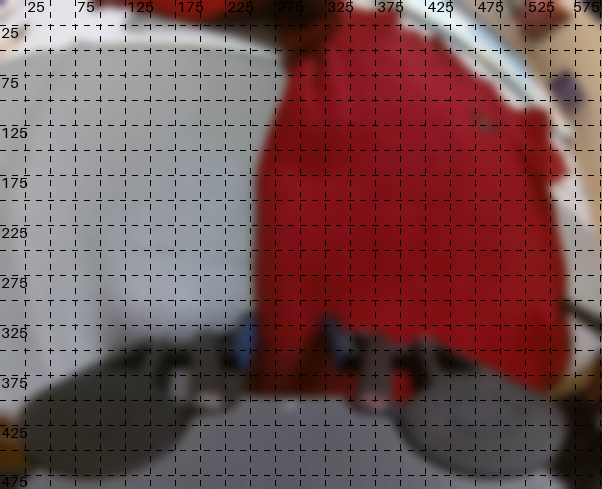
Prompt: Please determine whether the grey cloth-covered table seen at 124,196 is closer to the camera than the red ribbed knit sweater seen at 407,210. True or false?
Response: True.

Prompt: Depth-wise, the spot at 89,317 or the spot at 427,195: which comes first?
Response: That's the spot at 89,317.

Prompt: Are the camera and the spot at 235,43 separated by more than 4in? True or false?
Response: True.

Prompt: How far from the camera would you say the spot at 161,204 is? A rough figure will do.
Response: Roughly 6in from the viewpoint.

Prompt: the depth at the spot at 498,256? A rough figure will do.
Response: About 8in from the camera.

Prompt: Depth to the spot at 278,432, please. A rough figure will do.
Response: Somewhere near 2in.

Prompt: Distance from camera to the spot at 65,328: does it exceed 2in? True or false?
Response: True.

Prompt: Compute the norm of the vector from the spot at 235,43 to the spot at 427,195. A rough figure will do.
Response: Around 8in.

